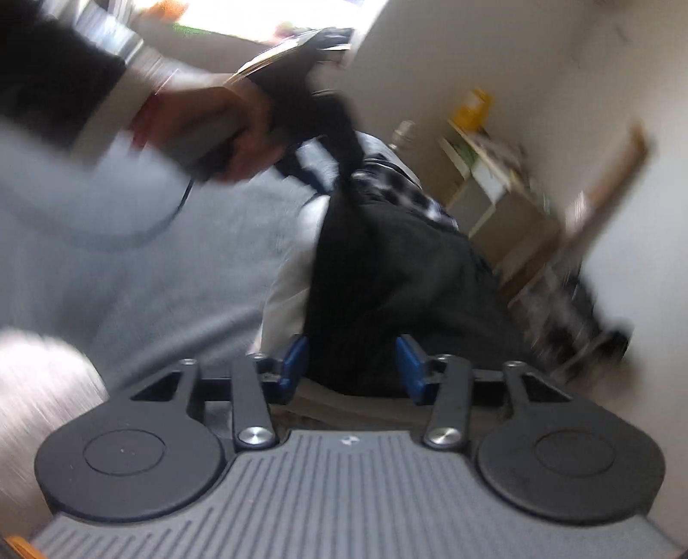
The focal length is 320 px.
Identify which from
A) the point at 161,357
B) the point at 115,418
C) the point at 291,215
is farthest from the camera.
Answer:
the point at 291,215

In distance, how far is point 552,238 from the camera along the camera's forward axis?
129.1 cm

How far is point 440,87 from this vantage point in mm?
1561

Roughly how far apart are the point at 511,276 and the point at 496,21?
1463 mm

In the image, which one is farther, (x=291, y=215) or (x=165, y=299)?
(x=291, y=215)

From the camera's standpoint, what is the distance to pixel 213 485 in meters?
0.042

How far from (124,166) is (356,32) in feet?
5.560

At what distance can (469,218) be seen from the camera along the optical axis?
4.824ft

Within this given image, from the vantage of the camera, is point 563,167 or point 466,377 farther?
point 563,167

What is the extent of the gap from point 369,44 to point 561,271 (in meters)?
1.518

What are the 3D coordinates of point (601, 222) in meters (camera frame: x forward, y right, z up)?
(1.098, 1.115, 0.252)

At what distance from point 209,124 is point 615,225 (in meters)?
1.530

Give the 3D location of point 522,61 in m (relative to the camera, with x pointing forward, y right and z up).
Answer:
(1.373, 1.012, 1.287)

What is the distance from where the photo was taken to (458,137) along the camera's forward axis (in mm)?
1712

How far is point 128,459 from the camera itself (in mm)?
42

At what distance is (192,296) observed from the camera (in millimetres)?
356

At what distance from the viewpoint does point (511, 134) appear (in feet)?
5.551
